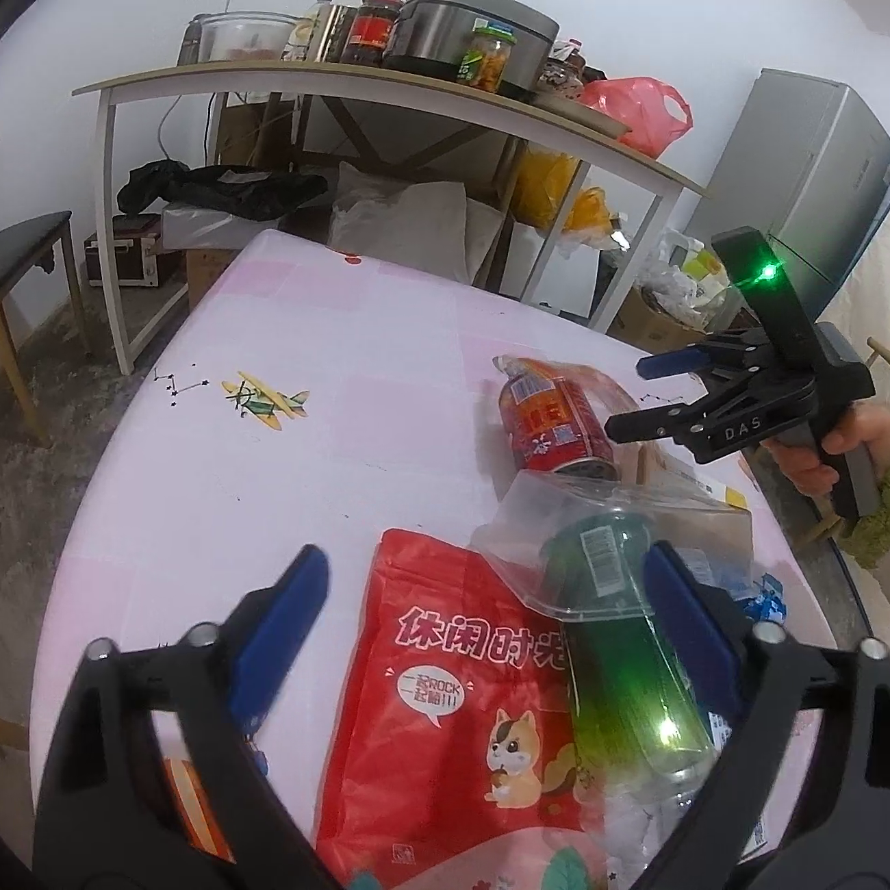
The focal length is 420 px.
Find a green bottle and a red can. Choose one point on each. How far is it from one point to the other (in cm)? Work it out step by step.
Green bottle: pixel (623, 658), depth: about 16.1 cm
Red can: pixel (548, 425), depth: about 26.5 cm
Gap in the image plane: about 10.7 cm
Depth gap = 26.5 - 16.1 = 10.4 cm
Distance = sqrt(gap in the image plane^2 + depth gap^2) = sqrt(10.7^2 + 10.4^2) = 14.9 cm
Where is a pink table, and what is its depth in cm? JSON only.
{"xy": [281, 446], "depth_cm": 25.3}
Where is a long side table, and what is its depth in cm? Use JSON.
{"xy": [349, 90], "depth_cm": 45.0}
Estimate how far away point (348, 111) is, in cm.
112.8
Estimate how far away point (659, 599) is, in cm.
10.4
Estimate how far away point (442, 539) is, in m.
0.248
